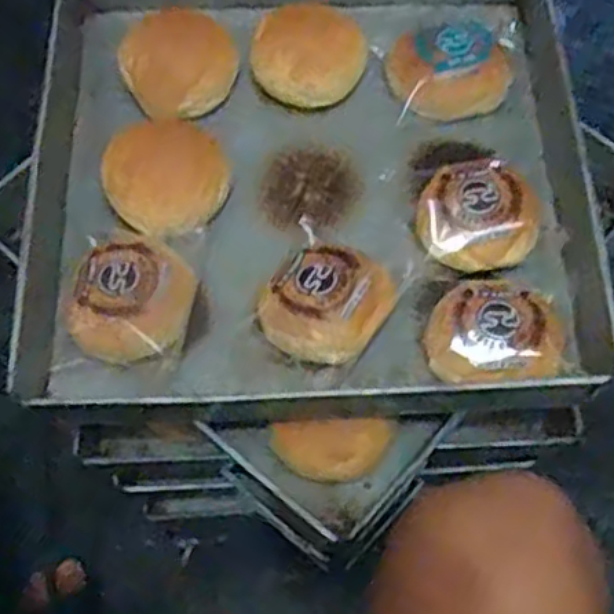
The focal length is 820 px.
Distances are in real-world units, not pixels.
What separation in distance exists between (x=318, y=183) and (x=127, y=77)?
0.584ft

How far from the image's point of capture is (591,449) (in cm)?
98.9

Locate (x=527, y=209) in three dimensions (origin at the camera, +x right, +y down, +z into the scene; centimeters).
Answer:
(16.8, -7.4, 62.6)

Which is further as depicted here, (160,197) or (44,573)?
(44,573)

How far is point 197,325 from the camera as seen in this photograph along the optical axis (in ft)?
2.032

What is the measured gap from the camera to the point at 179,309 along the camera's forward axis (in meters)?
0.608

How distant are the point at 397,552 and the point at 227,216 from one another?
1.108 ft

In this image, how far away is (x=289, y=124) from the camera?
2.322 feet

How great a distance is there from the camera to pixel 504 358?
1.865 ft

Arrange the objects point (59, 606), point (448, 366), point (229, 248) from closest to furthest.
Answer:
point (448, 366)
point (229, 248)
point (59, 606)

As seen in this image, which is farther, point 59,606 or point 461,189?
point 59,606

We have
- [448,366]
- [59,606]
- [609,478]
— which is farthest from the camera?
[609,478]

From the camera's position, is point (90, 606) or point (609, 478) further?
point (609, 478)

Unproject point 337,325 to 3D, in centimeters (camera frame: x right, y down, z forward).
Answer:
(2.2, 1.3, 57.6)

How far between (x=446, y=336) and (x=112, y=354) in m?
0.240

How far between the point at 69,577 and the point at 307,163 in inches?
20.35

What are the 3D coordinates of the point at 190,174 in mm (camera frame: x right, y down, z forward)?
(-90, -102, 643)

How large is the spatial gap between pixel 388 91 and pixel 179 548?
0.537 metres

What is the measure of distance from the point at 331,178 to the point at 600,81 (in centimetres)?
70.2

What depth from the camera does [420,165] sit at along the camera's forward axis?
68.5 centimetres

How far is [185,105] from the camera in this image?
703 millimetres

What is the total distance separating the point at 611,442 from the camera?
99.0 centimetres

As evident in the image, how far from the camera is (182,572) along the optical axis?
2.986 feet
